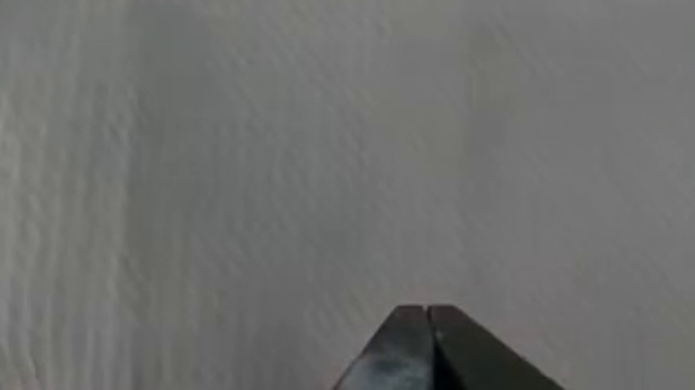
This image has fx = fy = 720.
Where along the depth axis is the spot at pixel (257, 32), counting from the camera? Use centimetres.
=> 14.8 cm
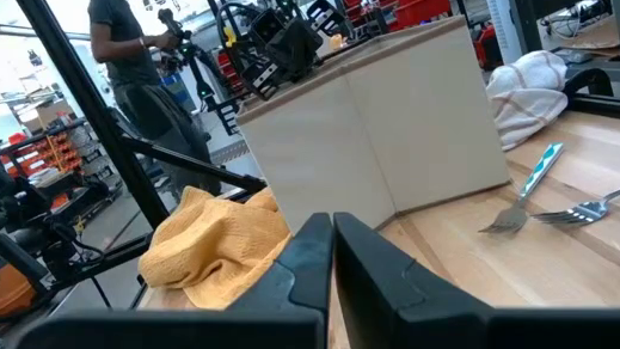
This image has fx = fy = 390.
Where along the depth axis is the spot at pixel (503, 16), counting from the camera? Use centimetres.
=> 227.0 cm
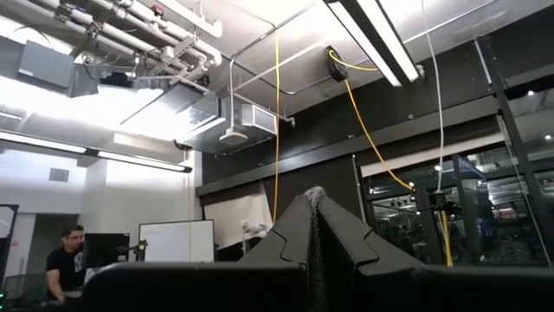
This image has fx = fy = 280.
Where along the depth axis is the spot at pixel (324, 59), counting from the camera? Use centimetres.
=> 314.4 cm
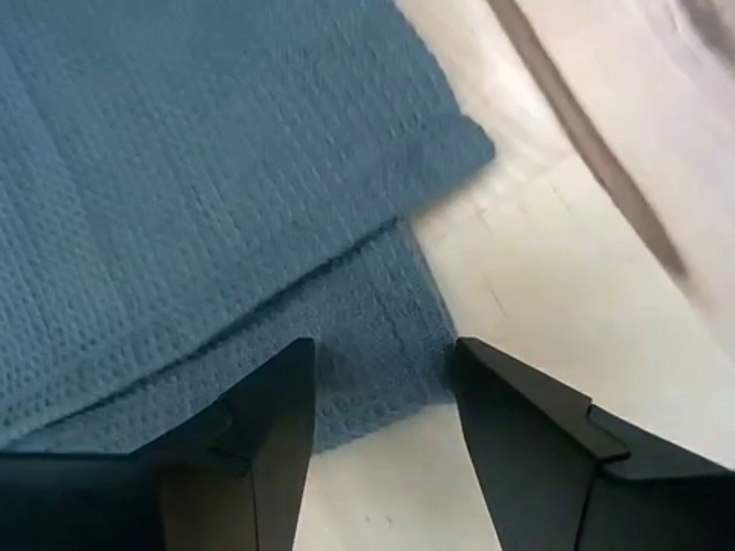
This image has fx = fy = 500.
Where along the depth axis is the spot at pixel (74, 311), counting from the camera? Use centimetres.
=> 13.2 cm
